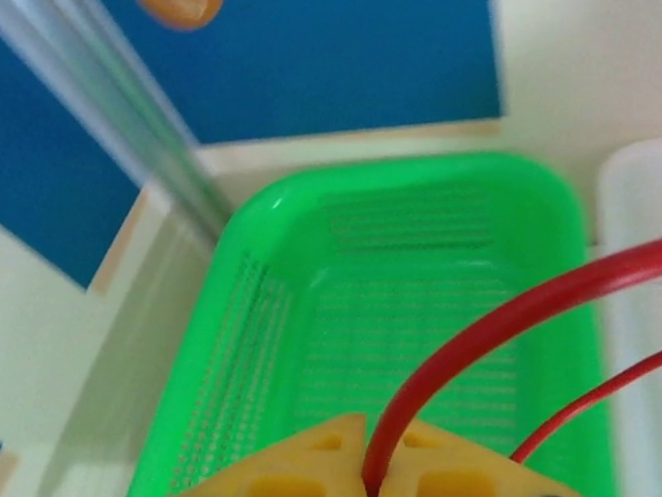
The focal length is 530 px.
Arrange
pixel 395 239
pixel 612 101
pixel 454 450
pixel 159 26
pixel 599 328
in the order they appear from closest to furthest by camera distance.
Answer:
pixel 454 450, pixel 599 328, pixel 612 101, pixel 159 26, pixel 395 239

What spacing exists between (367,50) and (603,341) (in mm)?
225

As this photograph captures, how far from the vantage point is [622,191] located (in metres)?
0.32

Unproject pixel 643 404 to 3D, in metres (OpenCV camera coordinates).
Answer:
(0.152, 0.076, 0.246)

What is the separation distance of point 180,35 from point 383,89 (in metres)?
0.14

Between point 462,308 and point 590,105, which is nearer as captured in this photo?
point 590,105

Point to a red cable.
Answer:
[500,331]

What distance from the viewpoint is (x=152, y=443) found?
1.082 ft

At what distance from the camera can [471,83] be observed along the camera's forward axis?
34.1 centimetres

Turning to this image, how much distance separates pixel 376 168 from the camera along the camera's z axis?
409 mm

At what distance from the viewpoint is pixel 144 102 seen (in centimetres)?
40.6

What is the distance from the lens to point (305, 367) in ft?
1.42

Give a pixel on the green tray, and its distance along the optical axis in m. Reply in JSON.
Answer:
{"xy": [224, 371], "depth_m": 0.382}

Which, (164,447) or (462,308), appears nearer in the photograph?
(164,447)

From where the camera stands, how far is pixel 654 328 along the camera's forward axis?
351 mm

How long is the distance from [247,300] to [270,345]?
0.05m

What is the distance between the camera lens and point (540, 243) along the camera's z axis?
1.211 ft

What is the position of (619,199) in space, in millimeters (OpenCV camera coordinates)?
(181, -31, 319)

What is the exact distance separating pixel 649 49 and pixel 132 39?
332mm
